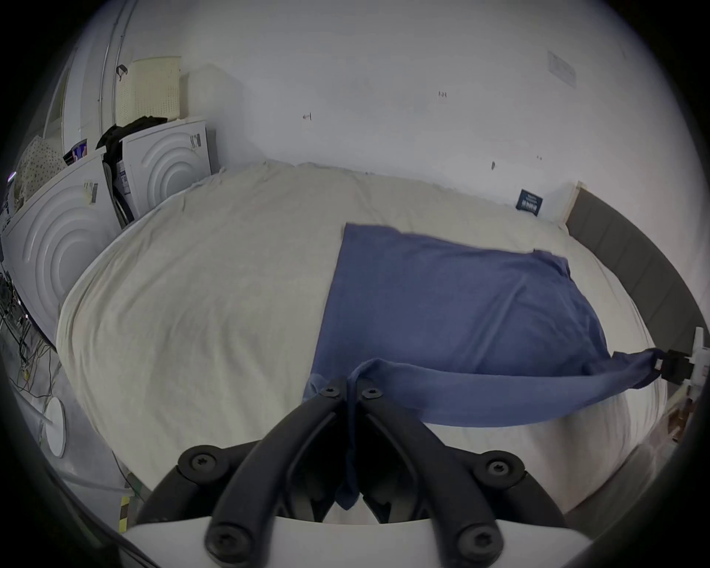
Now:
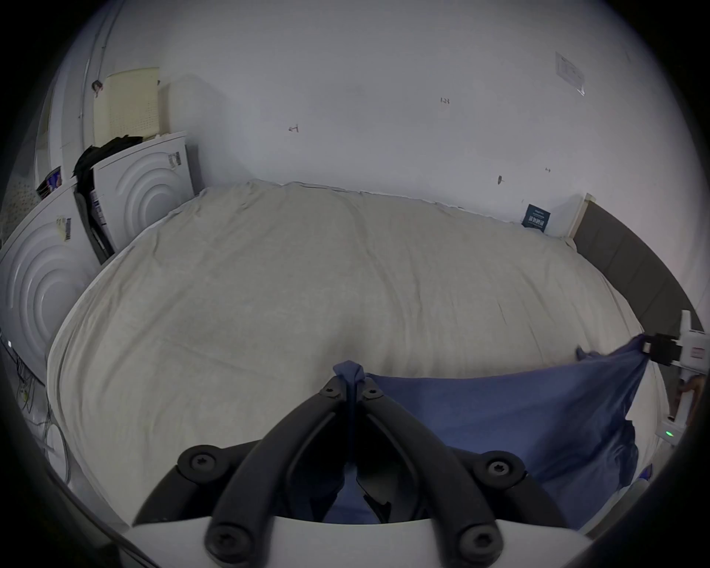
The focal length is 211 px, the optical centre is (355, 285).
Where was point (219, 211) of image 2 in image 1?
[241, 182]
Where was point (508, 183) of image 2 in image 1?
[501, 169]
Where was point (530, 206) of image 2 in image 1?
[523, 191]
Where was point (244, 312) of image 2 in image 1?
[272, 239]
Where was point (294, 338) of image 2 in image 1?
[313, 253]
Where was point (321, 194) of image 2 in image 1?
[332, 171]
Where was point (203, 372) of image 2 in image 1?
[235, 276]
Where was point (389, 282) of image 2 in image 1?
[388, 226]
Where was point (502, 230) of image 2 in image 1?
[494, 208]
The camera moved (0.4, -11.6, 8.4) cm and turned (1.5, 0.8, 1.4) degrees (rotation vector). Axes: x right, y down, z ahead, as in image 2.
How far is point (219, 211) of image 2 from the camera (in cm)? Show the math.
Same point in image 1: (241, 182)
Lens distortion: too large to triangulate
Estimated depth ≈ 58.3 cm
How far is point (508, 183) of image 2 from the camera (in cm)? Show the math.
Same point in image 1: (501, 169)
Lens distortion: too large to triangulate
Estimated depth ≈ 76.7 cm
